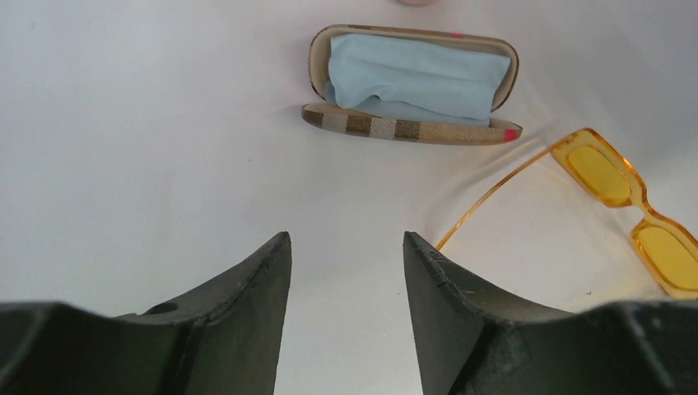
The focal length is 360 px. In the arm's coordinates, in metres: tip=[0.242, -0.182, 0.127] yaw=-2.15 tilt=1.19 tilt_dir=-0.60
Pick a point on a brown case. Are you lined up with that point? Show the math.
Brown case: at (352, 123)
Where the gripper would land if lowered straight down: (343, 271)
Gap right in the image ≈ 0.005 m
Gap up in the image ≈ 0.091 m
Image right, in the arm's axes = (cos(yaw), sin(yaw)) = (cos(-2.15), sin(-2.15)) = (-0.547, -0.837)
Image up, in the arm's axes = (-sin(yaw), cos(yaw)) = (0.837, -0.547)
Move = gap right · image right + gap up · image up = 0.005 · (-0.547, -0.837) + 0.091 · (0.837, -0.547) = (0.073, -0.054) m
Goal = tip + move = (0.242, -0.182) + (0.073, -0.054) = (0.315, -0.236) m
Distance to move = √(0.073² + (-0.054)²) = 0.091 m
Lined up (within 0.02 m)? 0.091 ≥ 0.02, so no
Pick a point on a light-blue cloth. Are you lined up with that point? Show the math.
Light-blue cloth: at (411, 80)
Where the gripper would land if lowered straight down: (343, 271)
Gap right in the image ≈ 0.053 m
Gap up in the image ≈ 0.144 m
Image right, in the arm's axes = (cos(yaw), sin(yaw)) = (cos(-2.15), sin(-2.15)) = (-0.547, -0.837)
Image up, in the arm's axes = (-sin(yaw), cos(yaw)) = (0.837, -0.547)
Move = gap right · image right + gap up · image up = 0.053 · (-0.547, -0.837) + 0.144 · (0.837, -0.547) = (0.092, -0.123) m
Goal = tip + move = (0.242, -0.182) + (0.092, -0.123) = (0.334, -0.305) m
Distance to move = √(0.092² + (-0.123)²) = 0.154 m
Lined up (within 0.02 m)? 0.154 ≥ 0.02, so no
